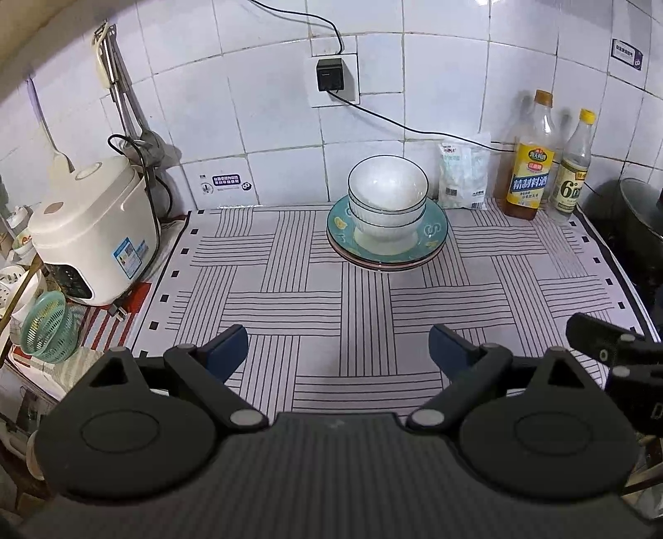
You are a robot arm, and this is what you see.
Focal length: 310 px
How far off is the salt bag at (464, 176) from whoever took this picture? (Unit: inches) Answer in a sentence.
The salt bag at (464, 176) is at a depth of 20.1 in.
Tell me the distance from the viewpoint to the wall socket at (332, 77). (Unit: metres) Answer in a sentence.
The wall socket at (332, 77) appears at a camera distance of 0.377 m.
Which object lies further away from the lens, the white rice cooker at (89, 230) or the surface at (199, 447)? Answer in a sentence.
Depth comparison of the white rice cooker at (89, 230) and the surface at (199, 447): the farther is the white rice cooker at (89, 230).
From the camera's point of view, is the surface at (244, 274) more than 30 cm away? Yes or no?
yes
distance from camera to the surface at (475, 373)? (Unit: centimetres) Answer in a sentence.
Along the camera's viewing axis, the surface at (475, 373) is 7.6 cm out.
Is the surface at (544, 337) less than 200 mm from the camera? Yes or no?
no
